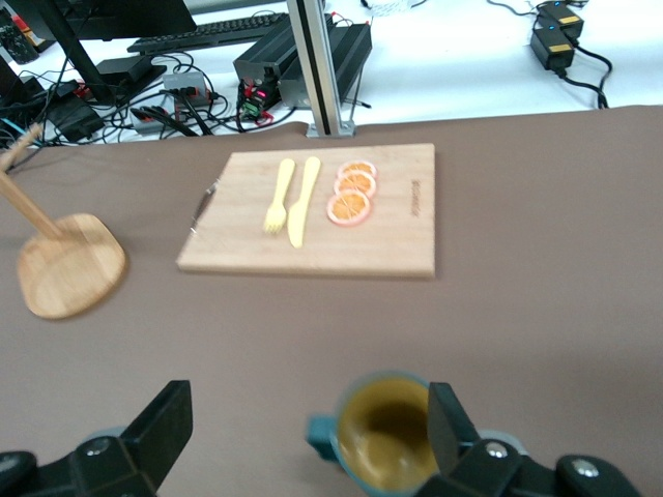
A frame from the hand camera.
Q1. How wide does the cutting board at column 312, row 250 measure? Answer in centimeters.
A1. 32.8 cm

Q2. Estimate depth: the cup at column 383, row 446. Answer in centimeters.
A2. 31.2 cm

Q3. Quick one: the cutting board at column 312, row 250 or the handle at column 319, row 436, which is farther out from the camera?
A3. the cutting board

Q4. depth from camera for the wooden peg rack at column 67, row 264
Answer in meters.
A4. 0.574 m

